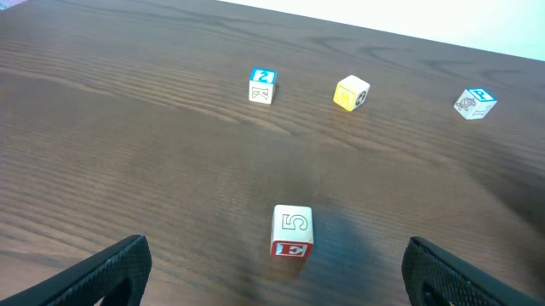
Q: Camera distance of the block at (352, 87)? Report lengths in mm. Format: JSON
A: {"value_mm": 341}
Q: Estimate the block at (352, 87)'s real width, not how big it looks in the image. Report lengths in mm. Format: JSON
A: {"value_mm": 38}
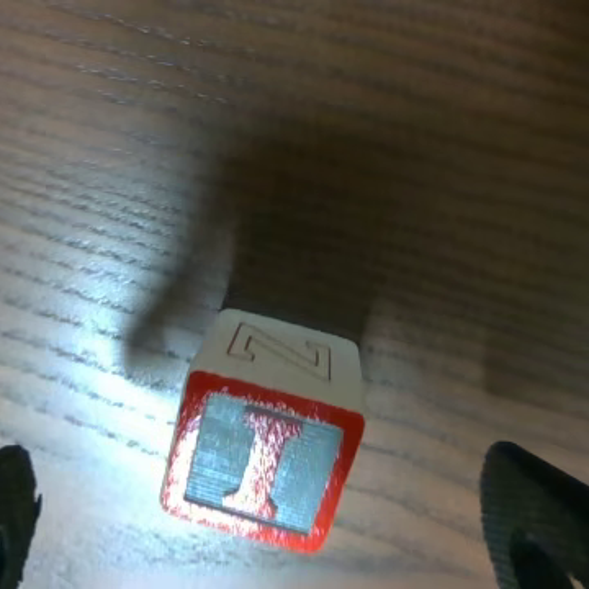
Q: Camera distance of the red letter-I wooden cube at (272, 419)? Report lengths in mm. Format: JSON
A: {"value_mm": 85}
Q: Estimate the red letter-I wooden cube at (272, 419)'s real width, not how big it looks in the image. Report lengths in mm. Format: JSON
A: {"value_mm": 29}
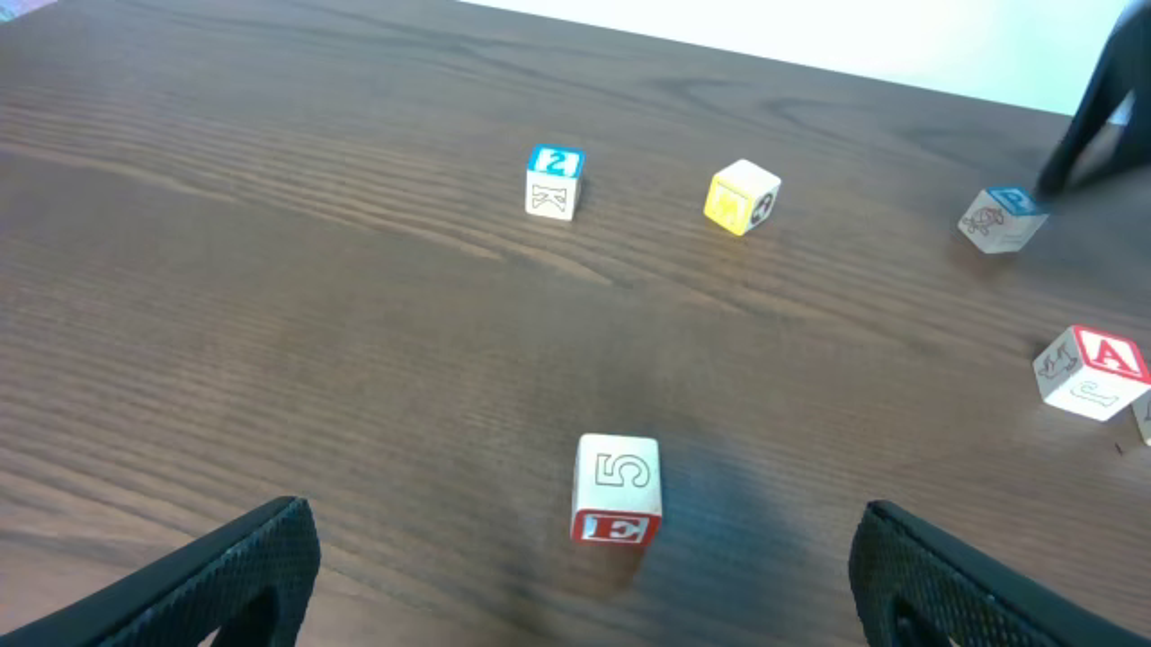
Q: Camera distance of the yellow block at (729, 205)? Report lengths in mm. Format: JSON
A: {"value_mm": 350}
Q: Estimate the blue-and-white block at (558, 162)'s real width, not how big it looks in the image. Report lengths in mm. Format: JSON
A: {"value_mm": 30}
